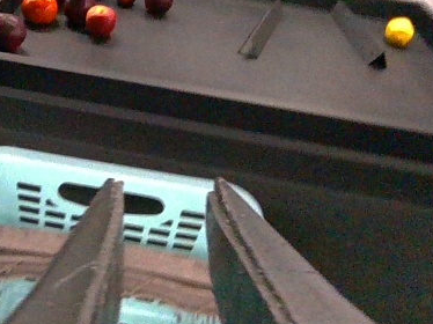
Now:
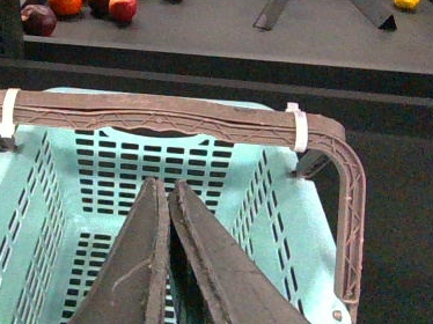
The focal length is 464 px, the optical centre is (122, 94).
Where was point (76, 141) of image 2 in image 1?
[20, 208]
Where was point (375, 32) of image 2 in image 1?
[364, 70]
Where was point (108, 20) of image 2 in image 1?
[84, 33]
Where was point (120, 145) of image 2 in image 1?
[70, 217]
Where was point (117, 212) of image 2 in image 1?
hidden
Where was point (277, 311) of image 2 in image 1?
out of view
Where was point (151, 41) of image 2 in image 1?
[127, 61]
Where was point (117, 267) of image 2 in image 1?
on the gripper
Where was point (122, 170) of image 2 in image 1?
hidden
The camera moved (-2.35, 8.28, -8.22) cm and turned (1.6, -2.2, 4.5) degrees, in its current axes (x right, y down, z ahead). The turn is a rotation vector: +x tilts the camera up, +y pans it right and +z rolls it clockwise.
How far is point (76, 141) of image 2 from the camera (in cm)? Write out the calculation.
Match in image 1: (20, 208)
Lens distortion: small
With the camera's turn undone = (20, 208) rotated by (-1.6, 2.2, -4.5) degrees = (48, 228)
Shift in y = 228 - 141 = 87 px
Pixels from centre = 228 - 94 = 134 px
Depth = (focal length * move down - pixels from centre * move ahead) / shift = (464 * 8.28 - 134 * (-8.22)) / 87 = (3841.92 - (-1101.48)) / 87 = 4943.4 / 87 = 56.8 cm
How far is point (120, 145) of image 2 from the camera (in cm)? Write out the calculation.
Match in image 1: (70, 217)
Lens distortion: small
With the camera's turn undone = (70, 217) rotated by (-1.6, 2.2, -4.5) degrees = (98, 234)
Shift in y = 234 - 145 = 89 px
Pixels from centre = 234 - 94 = 140 px
Depth = (focal length * move down - pixels from centre * move ahead) / shift = (464 * 8.28 - 140 * (-8.22)) / 89 = (3841.92 - (-1150.8)) / 89 = 4992.72 / 89 = 56.1 cm
